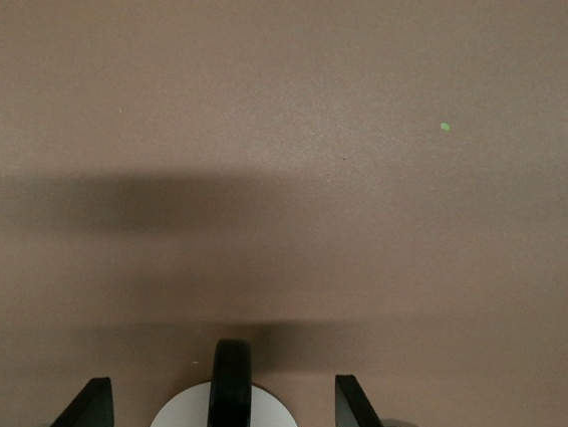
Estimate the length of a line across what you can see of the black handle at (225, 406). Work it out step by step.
Actual size ~ 1.6 cm
Edge pixels: (209, 405), (250, 409)
Apparent size = sqrt((250 - 209)**2 + (409 - 405)**2) = 41 px
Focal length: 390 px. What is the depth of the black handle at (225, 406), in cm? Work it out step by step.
Distance = focal length * actual size / apparent size = 390 * 1.6 / 41 = 15.2 cm
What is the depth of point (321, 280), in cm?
20.6
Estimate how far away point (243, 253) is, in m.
0.203
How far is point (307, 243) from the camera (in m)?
0.202
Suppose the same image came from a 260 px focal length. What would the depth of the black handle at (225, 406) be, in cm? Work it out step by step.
Distance = focal length * actual size / apparent size = 260 * 1.6 / 41 = 10.1 cm
